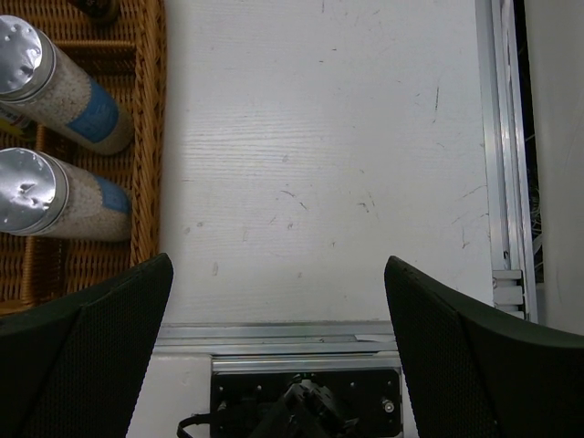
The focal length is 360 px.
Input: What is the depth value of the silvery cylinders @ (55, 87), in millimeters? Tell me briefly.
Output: The silvery cylinders @ (55, 87) sit about 260 mm away.
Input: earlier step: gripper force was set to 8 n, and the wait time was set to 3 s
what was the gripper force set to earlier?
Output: 8 n
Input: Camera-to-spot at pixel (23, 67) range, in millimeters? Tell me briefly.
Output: Maybe 240 mm.
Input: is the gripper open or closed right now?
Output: it's open
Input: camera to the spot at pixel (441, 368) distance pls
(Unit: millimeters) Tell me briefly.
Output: The camera is 93 mm from the spot at pixel (441, 368).
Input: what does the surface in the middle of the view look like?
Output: it's a white tabletop with some scuffs and scratches, edged with metal rails.
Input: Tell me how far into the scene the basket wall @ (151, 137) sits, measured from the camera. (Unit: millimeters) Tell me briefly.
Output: About 345 mm.
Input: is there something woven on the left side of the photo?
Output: yes, there's a brown wicker basket there.
